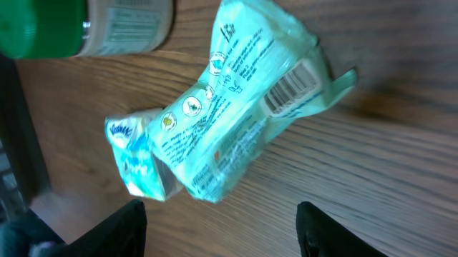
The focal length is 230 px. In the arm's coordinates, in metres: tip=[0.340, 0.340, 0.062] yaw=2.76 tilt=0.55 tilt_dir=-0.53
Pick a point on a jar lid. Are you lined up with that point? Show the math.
Jar lid: at (41, 31)
Spot straight below the gripper: (281, 152)
Gap right in the image: about -0.089 m
Gap up in the image: about 0.070 m
Image right, in the arm's axes = (cos(yaw), sin(yaw)) = (cos(2.76), sin(2.76)) = (-0.928, 0.372)
Image up, in the arm's axes = (-sin(yaw), cos(yaw)) = (-0.372, -0.928)
Move = gap right * image right + gap up * image up = -0.089 * (-0.928, 0.372) + 0.070 * (-0.372, -0.928) = (0.057, -0.098) m
Goal = tip + move = (0.340, 0.340) + (0.057, -0.098) = (0.397, 0.242) m
Length of the move = sqrt(0.057^2 + (-0.098)^2) = 0.113 m
Lined up (within 0.02 m)? 0.113 >= 0.02, so no
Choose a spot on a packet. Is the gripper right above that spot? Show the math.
Packet: at (265, 86)
Spot straight below the gripper: (281, 152)
Gap right in the image: about -0.003 m
Gap up in the image: about 0.046 m
Image right, in the arm's axes = (cos(yaw), sin(yaw)) = (cos(2.76), sin(2.76)) = (-0.928, 0.372)
Image up, in the arm's axes = (-sin(yaw), cos(yaw)) = (-0.372, -0.928)
Move = gap right * image right + gap up * image up = -0.003 * (-0.928, 0.372) + 0.046 * (-0.372, -0.928) = (-0.014, -0.044) m
Goal = tip + move = (0.340, 0.340) + (-0.014, -0.044) = (0.326, 0.296) m
Length of the move = sqrt((-0.014)^2 + (-0.044)^2) = 0.046 m
Lined up (within 0.02 m)? 0.046 >= 0.02, so no
